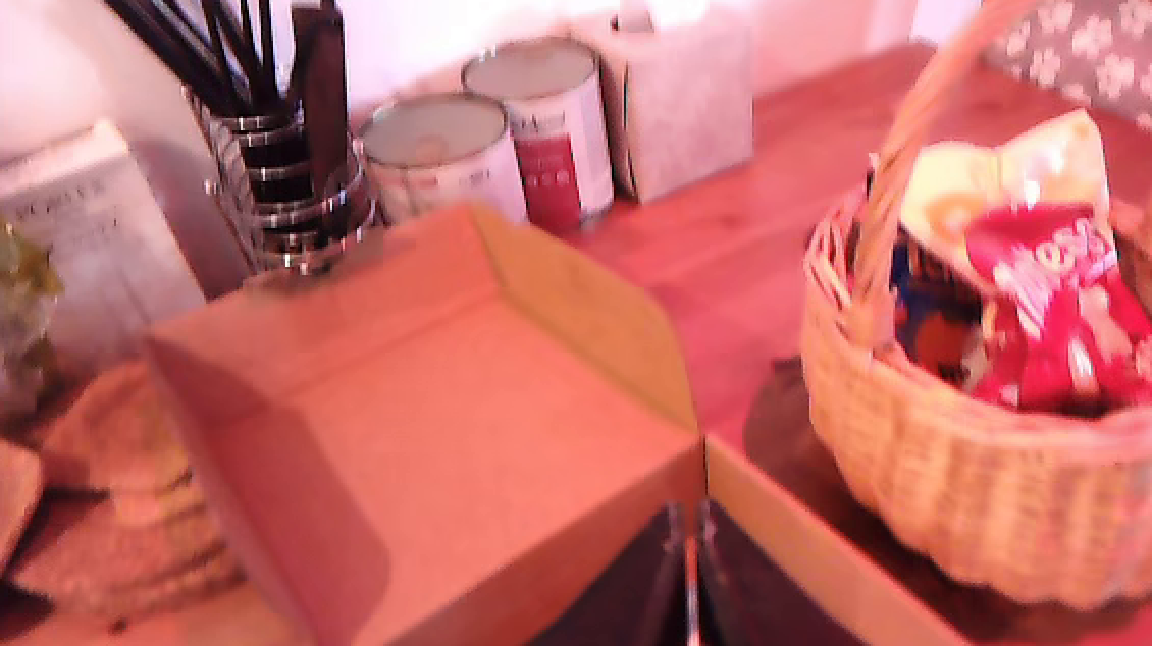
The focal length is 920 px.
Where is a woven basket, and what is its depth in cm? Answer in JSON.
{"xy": [1040, 508], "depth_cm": 37.4}
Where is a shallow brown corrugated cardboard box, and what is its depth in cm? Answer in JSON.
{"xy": [437, 431], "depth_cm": 47.2}
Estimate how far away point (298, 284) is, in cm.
52.1
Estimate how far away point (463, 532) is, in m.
0.413
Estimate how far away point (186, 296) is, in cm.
59.9
